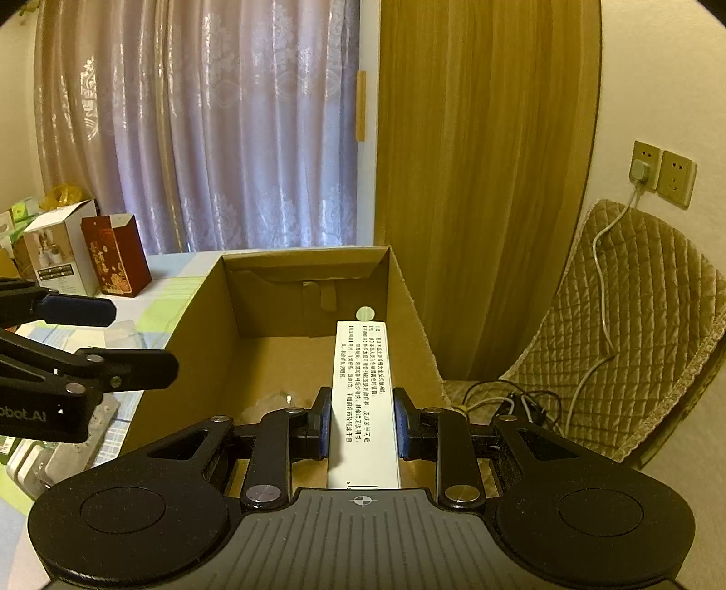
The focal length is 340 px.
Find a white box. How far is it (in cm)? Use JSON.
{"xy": [364, 451], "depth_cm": 10.9}
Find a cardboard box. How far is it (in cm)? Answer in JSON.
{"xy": [112, 236], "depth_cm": 46.9}
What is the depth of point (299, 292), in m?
0.425
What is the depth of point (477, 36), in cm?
46.4
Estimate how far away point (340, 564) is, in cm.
4.1
